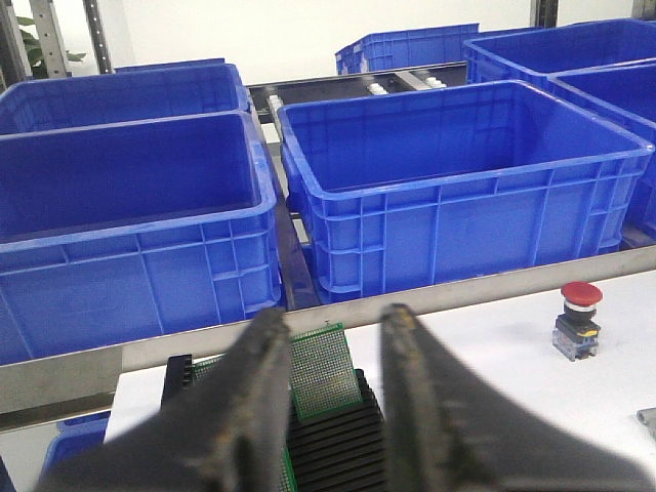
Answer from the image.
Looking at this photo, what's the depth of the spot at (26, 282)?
About 50.6 cm from the camera.
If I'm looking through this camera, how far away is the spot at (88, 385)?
Somewhere near 58.0 cm.
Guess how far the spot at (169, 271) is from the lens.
The depth is 53.9 cm.
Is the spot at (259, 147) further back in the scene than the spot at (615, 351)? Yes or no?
yes
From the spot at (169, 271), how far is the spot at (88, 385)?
About 17.6 cm, straight-line.
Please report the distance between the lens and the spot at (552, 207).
61.7 cm.
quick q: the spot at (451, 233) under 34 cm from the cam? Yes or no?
no
